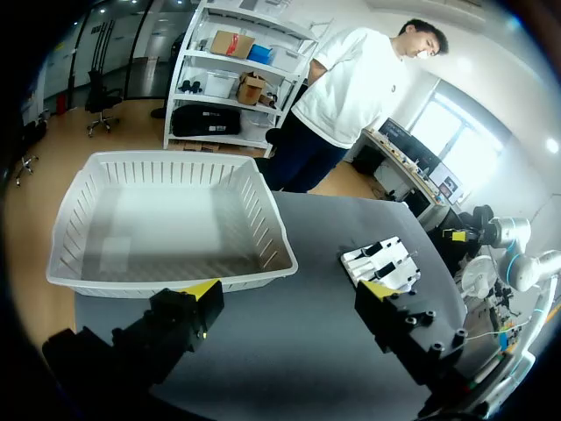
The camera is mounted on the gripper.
What is the distance between the camera and the surface at (353, 187)? approx. 253.2 cm
Work out how far the surface at (254, 268) is from the surface at (333, 117). approx. 71.8 cm
Which is closer to the camera if you compare the surface at (200, 247) and the surface at (287, 91)? the surface at (200, 247)
